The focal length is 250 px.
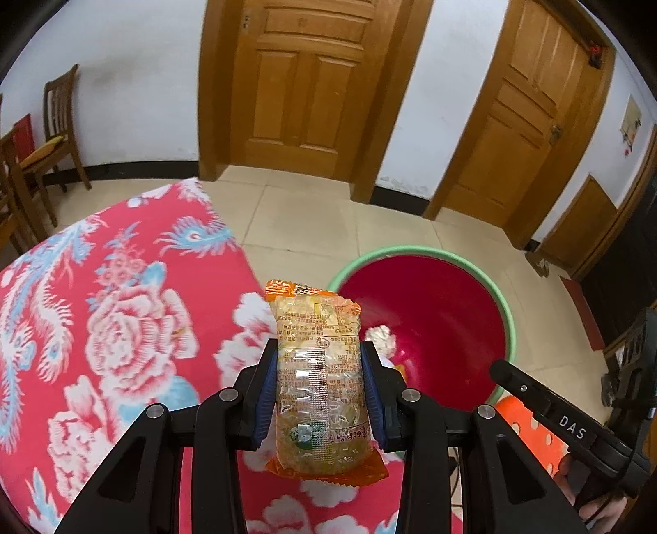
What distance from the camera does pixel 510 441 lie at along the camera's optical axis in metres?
0.048

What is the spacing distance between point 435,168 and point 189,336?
4.564 ft

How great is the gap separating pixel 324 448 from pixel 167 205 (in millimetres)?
331

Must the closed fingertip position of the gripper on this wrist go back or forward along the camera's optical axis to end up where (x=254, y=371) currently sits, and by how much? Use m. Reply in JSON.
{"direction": "back", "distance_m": 0.038}

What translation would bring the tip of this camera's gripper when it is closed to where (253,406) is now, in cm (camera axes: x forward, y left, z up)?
(-5.5, 2.3, -0.7)

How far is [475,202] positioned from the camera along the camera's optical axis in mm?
1510

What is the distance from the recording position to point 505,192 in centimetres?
140.9

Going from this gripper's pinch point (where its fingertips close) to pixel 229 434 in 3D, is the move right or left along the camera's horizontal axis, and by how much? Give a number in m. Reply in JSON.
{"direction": "left", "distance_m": 0.029}

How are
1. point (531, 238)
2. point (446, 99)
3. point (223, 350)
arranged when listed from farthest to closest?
point (531, 238), point (446, 99), point (223, 350)

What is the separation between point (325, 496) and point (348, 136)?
1511 millimetres

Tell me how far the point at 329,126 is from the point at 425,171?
0.588 m

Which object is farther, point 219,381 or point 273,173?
point 273,173

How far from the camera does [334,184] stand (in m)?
1.462

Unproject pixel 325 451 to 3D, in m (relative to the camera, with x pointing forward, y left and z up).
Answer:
(0.086, -0.001, -0.069)

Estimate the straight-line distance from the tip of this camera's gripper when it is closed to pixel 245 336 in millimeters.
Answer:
90

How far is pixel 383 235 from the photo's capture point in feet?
4.042

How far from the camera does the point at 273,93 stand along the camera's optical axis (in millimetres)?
1077

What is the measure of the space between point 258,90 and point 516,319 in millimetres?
1861

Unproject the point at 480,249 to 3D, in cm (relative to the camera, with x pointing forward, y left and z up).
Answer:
(137.6, -99.3, 20.3)

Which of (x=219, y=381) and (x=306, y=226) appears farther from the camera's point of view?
(x=306, y=226)

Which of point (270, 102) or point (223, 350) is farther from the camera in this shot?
point (270, 102)

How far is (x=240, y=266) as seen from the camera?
0.790ft

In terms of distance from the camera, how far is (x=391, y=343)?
471 millimetres

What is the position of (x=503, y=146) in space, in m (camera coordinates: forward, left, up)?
(1.150, -1.161, 0.867)

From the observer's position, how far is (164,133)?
103.1 cm

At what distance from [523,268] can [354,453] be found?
6.350 ft

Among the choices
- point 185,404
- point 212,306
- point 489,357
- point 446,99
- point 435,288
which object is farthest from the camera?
point 446,99
